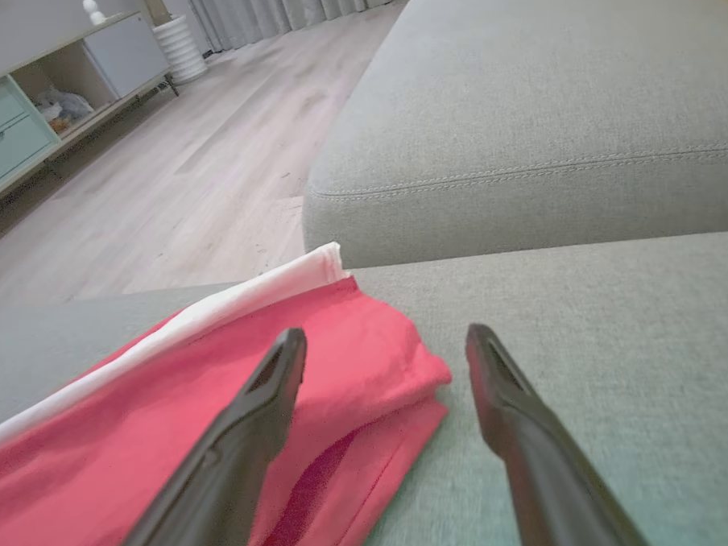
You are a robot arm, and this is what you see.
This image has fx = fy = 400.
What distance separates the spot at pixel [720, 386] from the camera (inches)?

5.4 inches

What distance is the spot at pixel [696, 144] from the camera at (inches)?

12.5 inches

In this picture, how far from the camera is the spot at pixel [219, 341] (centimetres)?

21.0 centimetres

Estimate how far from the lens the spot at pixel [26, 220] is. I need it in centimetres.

176.2 centimetres

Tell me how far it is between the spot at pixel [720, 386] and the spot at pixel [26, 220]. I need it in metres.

2.293 metres

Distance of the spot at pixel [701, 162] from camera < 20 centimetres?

No

